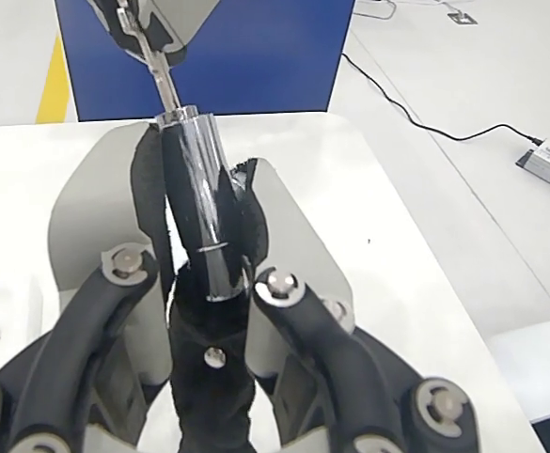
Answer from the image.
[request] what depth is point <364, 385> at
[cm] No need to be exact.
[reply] 8 cm
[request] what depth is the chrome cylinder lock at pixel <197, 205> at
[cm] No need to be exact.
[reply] 11 cm
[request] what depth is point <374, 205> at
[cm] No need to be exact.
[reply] 55 cm
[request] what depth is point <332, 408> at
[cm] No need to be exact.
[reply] 7 cm
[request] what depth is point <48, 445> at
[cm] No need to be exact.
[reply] 6 cm
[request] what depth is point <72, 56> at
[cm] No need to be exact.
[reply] 57 cm
